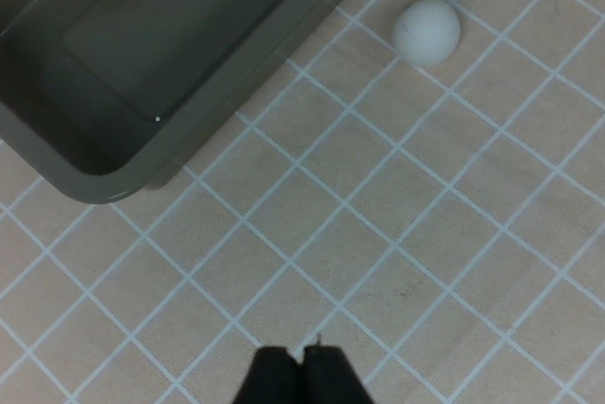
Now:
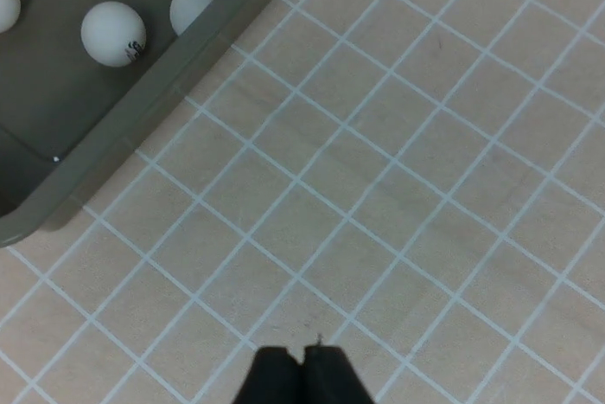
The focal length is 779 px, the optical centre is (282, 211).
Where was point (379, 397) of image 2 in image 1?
[476, 372]
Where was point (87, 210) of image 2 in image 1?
[187, 171]
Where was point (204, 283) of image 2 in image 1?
[300, 247]
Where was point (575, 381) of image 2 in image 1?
out of view
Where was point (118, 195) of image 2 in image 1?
[218, 156]
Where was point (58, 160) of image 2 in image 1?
[161, 120]
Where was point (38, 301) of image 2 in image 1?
[137, 257]
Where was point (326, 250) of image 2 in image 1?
[425, 219]
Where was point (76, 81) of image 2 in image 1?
[179, 41]
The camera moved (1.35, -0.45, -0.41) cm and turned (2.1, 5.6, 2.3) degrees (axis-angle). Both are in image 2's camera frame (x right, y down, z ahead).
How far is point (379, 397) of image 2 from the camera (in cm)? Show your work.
Same point in image 1: (476, 372)
Lens distortion: small
With the camera's turn undone = (476, 372) rotated by (-2.1, -5.6, -2.3) degrees = (405, 392)
Shift in x = 405 - 379 = 26 px
Pixels from centre = 405 - 282 = 123 px
Depth = (focal length * move right - pixels from centre * move ahead) / shift = (779 * 1.35 - 123 * (-0.41)) / 26 = (1051.65 - (-50.43)) / 26 = 1102.08 / 26 = 42.4 cm
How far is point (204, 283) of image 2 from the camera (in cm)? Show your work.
Same point in image 1: (300, 247)
Lens distortion: small
With the camera's turn undone = (300, 247) rotated by (-2.1, -5.6, -2.3) degrees = (226, 277)
Shift in x = 226 - 204 = 22 px
Pixels from centre = 226 - 282 = -56 px
Depth = (focal length * move right - pixels from centre * move ahead) / shift = (779 * 1.35 - (-56) * (-0.41)) / 22 = (1051.65 - 22.96) / 22 = 1028.69 / 22 = 46.8 cm
